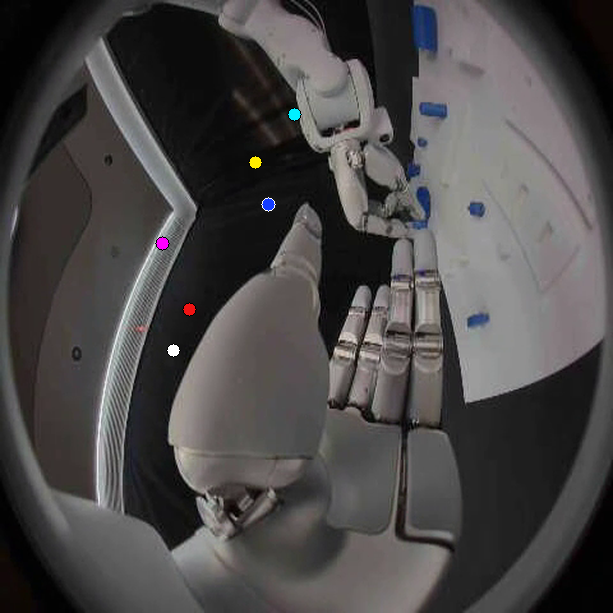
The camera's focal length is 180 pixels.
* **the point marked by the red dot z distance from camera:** 97.9cm
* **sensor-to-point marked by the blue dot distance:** 117.8cm
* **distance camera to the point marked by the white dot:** 88.7cm
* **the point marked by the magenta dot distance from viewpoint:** 107.7cm
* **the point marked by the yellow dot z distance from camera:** 130.0cm
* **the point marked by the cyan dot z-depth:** 99.3cm
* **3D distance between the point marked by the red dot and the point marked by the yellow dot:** 112.7cm
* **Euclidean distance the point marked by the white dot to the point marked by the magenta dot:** 74.2cm
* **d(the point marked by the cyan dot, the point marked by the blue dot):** 60.8cm
